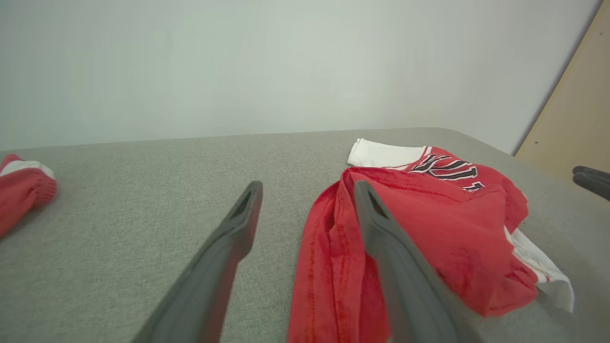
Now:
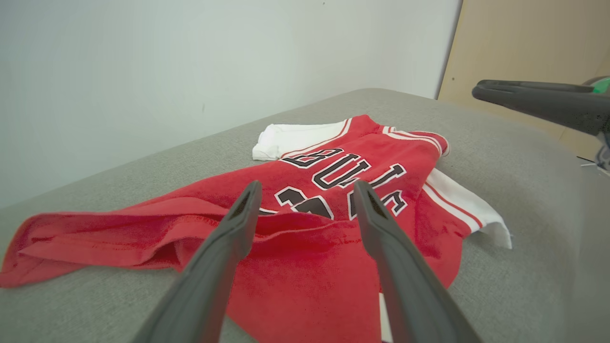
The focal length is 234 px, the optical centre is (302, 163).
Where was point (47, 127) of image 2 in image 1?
[177, 89]
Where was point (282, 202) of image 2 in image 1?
hidden
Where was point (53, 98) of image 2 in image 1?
[189, 69]
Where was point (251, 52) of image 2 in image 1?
[348, 69]
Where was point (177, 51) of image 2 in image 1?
[289, 55]
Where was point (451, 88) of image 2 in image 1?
[532, 151]
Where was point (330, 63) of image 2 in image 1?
[414, 95]
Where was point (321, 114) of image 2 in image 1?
[398, 140]
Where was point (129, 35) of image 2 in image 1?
[259, 34]
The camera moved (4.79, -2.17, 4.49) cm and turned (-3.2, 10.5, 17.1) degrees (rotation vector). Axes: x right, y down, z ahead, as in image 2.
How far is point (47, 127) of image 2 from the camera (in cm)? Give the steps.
Same point in image 1: (177, 89)
Lens distortion: too large to triangulate
Depth ≈ 36.5 cm
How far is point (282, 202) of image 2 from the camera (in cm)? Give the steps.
Same point in image 1: hidden, so can't triangulate
Depth ≈ 21.4 cm
